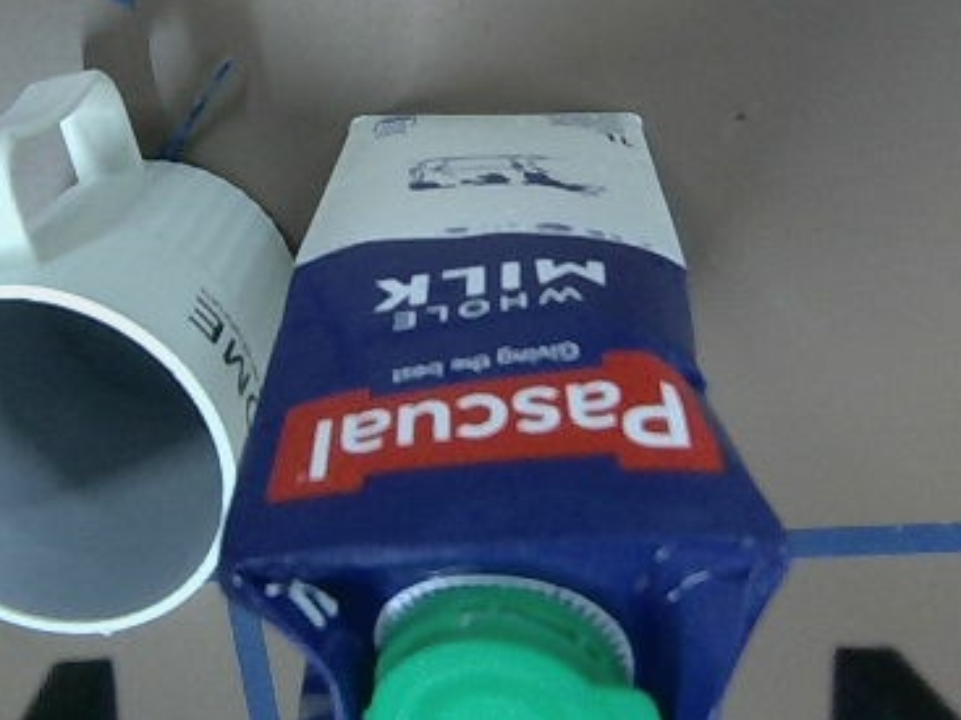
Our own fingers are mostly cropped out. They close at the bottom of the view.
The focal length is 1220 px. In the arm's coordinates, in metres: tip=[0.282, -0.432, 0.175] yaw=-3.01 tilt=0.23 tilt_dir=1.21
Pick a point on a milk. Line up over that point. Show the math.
Milk: pixel (504, 435)
Where the gripper would land: (466, 687)
Offset right in the picture ≈ 0.005 m
Offset up in the picture ≈ 0.031 m
Picture right, in the arm's axes = (cos(yaw), sin(yaw)) = (cos(-3.01), sin(-3.01)) = (-0.991, -0.131)
Picture up, in the arm's axes = (-sin(yaw), cos(yaw)) = (0.131, -0.991)
Move = offset right · picture right + offset up · picture up = 0.005 · (-0.991, -0.131) + 0.031 · (0.131, -0.991) = (-0.001, -0.031) m
Target = tip + move = (0.282, -0.432) + (-0.001, -0.031) = (0.281, -0.463) m
Length of the move = √((-0.001)² + (-0.031)²) = 0.031 m
Lined up already (within 0.02 m)? 0.031 ≥ 0.02, so no
